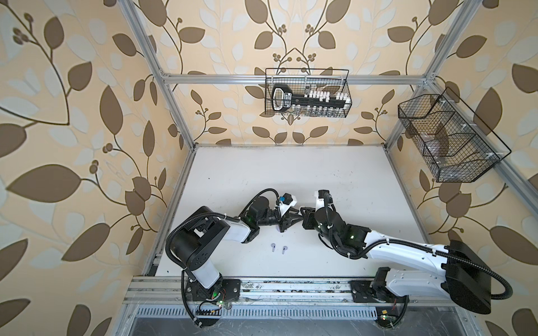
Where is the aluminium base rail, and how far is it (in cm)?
(298, 299), 74.6 cm
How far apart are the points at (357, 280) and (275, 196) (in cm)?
45.1
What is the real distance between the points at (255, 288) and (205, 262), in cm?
35.7
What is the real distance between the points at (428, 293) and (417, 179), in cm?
62.9
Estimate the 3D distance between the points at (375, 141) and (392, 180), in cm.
27.4
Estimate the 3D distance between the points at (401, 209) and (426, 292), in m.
0.488
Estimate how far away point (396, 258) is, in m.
0.509
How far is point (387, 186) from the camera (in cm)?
104.3
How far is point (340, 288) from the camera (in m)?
0.763
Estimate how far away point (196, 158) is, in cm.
118.1
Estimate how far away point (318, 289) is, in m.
0.759
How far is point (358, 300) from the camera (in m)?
0.738
